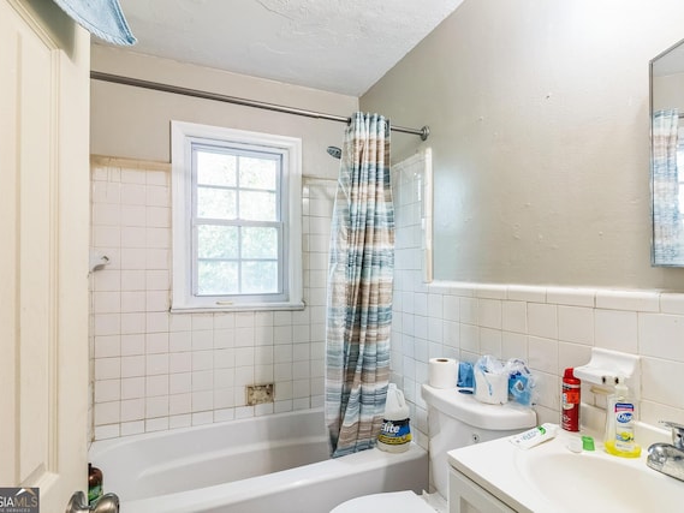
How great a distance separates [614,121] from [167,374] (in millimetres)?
2272

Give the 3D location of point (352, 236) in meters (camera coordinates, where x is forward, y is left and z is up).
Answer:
(1.69, -0.05, 0.09)

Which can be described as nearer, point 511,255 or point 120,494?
point 511,255

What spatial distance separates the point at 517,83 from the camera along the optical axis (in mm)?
1362

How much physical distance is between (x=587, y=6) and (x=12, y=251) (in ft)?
5.09

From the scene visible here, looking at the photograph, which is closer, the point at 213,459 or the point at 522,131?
the point at 522,131

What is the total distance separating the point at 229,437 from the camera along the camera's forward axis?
2.11 m

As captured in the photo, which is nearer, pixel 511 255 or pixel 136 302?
pixel 511 255

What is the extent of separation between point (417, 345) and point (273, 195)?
4.32ft

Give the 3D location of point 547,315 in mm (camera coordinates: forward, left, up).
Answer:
(1200, -674, -193)

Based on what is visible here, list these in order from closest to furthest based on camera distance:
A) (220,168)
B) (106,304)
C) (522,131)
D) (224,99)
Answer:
(522,131) → (224,99) → (106,304) → (220,168)

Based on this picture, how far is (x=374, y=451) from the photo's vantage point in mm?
1670

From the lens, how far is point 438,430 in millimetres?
1401

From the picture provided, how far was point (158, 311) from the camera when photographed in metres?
2.04

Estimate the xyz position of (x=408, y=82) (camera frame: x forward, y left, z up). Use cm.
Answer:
(202, -36, 96)

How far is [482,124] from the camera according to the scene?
59.8 inches

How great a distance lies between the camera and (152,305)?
203cm

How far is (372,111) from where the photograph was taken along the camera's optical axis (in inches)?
93.8

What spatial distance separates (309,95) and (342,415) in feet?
6.33

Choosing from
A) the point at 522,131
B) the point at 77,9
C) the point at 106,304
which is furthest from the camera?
the point at 106,304

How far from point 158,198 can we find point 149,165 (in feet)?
0.61

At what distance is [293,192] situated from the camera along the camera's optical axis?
2.36m

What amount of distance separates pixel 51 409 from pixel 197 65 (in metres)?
2.10
